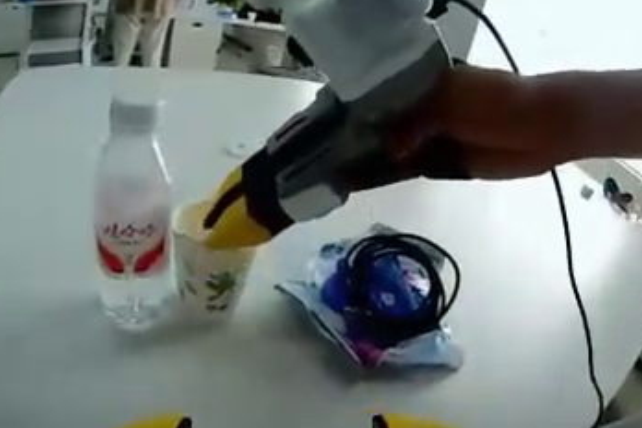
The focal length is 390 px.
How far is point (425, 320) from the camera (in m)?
0.328
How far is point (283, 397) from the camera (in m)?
0.267
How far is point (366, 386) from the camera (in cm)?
29.1
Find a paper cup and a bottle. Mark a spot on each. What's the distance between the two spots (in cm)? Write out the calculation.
Paper cup: pixel (211, 277), depth: about 27.2 cm
Bottle: pixel (133, 194), depth: about 21.6 cm
Difference across the image: about 6.4 cm
Depth difference = 27.2 - 21.6 = 5.6 cm
Total distance = sqrt(difference across the image^2 + depth difference^2) = sqrt(6.4^2 + 5.6^2) = 8.5 cm
